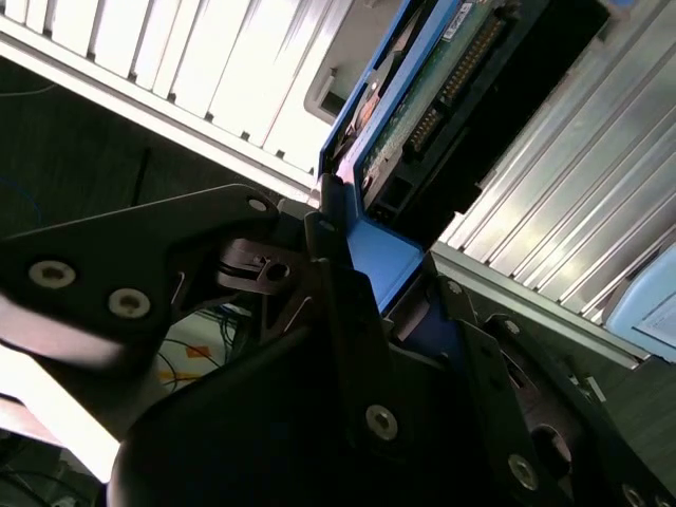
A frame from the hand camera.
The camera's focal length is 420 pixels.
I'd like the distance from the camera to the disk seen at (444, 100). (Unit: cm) 12.1 cm.
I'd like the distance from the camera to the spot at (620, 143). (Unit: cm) 43.3 cm.
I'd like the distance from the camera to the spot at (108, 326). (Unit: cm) 6.4 cm.
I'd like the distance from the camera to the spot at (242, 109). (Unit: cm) 42.0 cm.
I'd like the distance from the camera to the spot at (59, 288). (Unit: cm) 6.6 cm.
